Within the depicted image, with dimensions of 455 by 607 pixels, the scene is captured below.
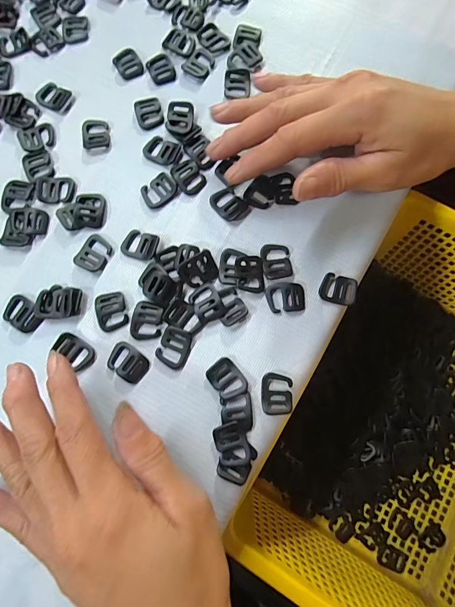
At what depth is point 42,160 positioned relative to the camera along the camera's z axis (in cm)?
23.5

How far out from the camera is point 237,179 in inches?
8.27

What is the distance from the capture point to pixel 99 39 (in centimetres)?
25.9

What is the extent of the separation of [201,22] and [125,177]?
5.38 inches

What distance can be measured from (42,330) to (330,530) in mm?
292

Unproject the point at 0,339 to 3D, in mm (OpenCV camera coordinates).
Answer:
(-138, 22, 213)

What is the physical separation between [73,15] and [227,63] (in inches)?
4.83

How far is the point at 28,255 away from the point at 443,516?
40.6cm

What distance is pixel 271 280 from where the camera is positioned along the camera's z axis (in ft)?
0.708

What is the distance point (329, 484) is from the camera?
31.5 cm

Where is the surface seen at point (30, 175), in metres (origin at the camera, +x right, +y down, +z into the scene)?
(-0.131, -0.085, 0.234)

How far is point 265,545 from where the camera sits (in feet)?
0.779

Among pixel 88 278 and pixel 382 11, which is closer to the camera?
pixel 88 278

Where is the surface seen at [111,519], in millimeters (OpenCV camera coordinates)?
(-48, 89, 144)

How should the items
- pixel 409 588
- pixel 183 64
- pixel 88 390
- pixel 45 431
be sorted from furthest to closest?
1. pixel 409 588
2. pixel 183 64
3. pixel 88 390
4. pixel 45 431

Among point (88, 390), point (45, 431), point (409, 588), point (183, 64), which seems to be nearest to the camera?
point (45, 431)

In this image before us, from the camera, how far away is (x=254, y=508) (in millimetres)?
278

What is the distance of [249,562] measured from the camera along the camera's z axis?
217mm

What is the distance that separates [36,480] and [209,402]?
0.300 feet

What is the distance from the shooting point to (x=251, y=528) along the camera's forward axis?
9.70 inches

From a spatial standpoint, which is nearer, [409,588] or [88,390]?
[88,390]

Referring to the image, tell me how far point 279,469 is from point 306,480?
0.026 metres

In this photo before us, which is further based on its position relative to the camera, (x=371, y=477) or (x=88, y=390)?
(x=371, y=477)
